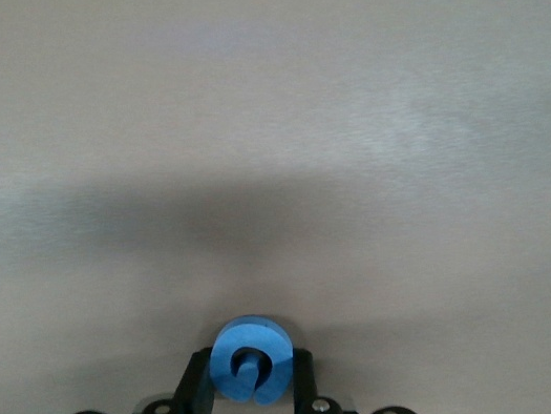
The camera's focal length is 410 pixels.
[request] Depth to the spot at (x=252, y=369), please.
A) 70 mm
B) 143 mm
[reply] B)
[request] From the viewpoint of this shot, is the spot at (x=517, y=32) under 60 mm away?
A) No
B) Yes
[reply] A)
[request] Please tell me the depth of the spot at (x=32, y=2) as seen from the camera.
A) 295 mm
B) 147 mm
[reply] B)
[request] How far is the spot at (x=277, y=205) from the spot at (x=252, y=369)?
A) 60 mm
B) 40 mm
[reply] A)
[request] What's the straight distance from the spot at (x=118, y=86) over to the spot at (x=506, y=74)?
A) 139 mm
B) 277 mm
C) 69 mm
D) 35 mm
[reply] A)
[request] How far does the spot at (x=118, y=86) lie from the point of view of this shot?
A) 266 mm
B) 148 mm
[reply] B)
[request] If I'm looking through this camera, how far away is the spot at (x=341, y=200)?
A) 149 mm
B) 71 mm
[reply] A)
